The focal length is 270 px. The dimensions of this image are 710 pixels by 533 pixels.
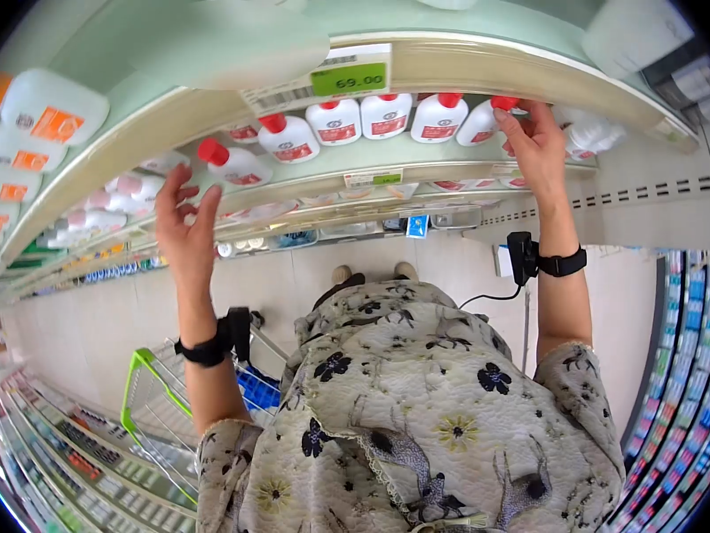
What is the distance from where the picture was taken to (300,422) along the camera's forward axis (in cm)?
19.3

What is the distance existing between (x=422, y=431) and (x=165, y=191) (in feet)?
1.077

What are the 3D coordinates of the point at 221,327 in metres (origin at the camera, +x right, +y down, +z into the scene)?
(-0.169, 0.076, 0.310)

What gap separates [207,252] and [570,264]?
41.9 centimetres

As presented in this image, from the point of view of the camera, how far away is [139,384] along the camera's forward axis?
58.8 centimetres

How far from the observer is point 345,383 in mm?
206

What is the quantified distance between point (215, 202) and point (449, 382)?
0.911ft

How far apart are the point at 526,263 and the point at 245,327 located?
1.238ft

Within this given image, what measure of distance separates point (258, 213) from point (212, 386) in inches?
15.36

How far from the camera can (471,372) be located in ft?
0.663

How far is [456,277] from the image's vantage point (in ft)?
4.282

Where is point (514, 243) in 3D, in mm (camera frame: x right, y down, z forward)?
(209, -31, 313)

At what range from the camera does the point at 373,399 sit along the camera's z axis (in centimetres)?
19.6

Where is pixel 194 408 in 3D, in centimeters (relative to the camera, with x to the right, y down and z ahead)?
(-21.0, 18.5, 27.6)

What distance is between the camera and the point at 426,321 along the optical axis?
11.90 inches

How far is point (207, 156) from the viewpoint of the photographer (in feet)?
0.762

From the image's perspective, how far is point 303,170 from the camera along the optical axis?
35.5 centimetres

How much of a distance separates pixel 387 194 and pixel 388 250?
657 mm
